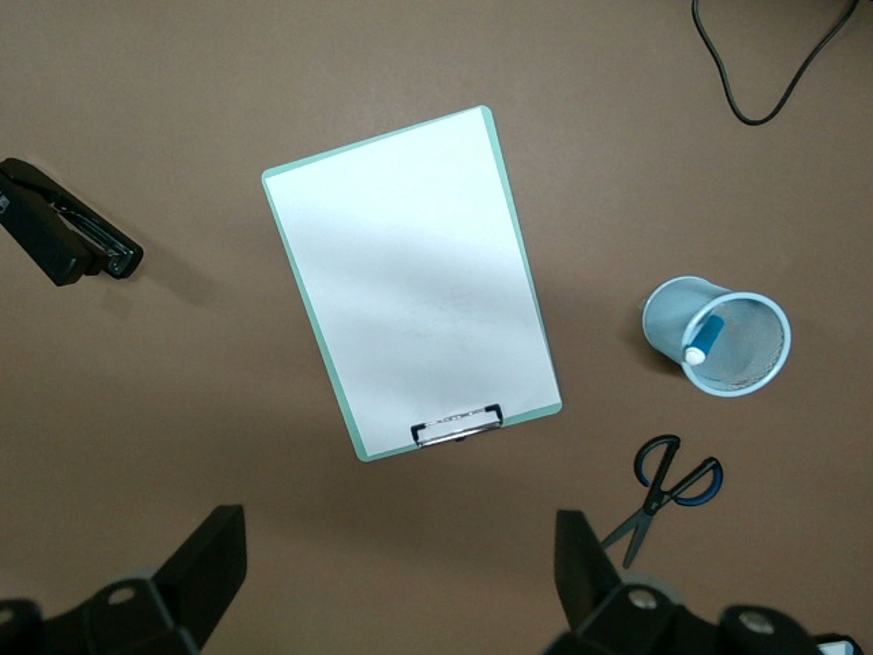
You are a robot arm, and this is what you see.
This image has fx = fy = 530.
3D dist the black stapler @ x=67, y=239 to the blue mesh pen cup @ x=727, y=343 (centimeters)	59
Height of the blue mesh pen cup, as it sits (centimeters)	11
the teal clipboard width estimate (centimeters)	22
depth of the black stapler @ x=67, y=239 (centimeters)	44
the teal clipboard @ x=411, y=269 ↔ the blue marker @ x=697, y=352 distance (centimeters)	26
